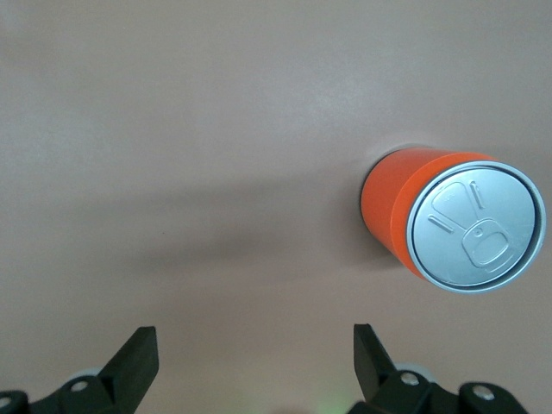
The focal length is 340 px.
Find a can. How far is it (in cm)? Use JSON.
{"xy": [461, 216], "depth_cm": 39.1}
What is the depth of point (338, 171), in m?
0.58
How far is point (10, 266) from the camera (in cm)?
62.8
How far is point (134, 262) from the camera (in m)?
0.62
